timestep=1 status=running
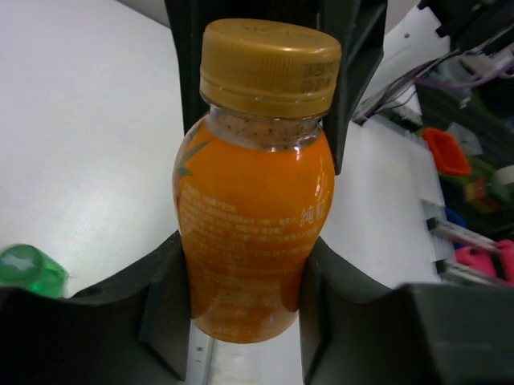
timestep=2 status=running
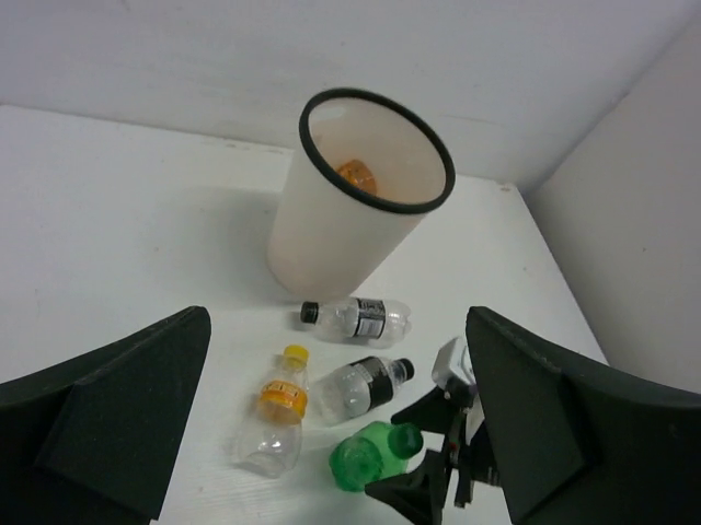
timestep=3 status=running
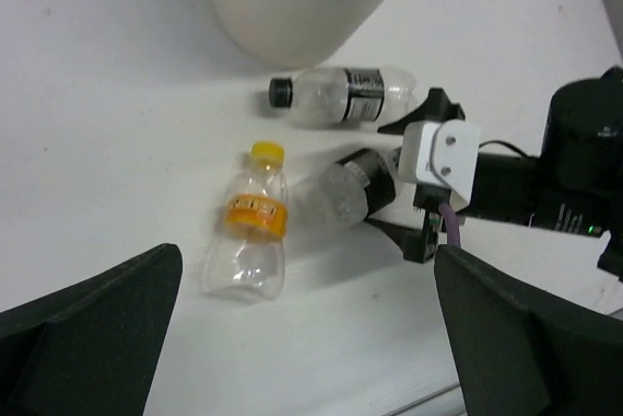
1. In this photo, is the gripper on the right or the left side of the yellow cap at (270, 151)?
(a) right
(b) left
(a) right
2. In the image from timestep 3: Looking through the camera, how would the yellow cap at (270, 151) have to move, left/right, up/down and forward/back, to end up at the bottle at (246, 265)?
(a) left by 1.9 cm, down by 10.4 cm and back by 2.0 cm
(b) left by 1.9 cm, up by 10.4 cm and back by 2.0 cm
(a) left by 1.9 cm, down by 10.4 cm and back by 2.0 cm
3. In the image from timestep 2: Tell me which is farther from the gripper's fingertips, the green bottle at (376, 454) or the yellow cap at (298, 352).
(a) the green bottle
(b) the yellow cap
(b) the yellow cap
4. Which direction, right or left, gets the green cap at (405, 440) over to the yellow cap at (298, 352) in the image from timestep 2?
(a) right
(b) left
(b) left
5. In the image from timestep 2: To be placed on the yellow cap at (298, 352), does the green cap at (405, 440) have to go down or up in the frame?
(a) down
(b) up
(b) up
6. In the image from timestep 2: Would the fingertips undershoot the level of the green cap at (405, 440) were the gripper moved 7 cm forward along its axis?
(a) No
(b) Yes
(a) No
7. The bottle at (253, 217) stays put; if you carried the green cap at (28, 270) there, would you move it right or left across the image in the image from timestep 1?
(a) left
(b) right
(b) right
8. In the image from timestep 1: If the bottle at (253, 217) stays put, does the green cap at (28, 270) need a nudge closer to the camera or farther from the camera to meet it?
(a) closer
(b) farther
(a) closer
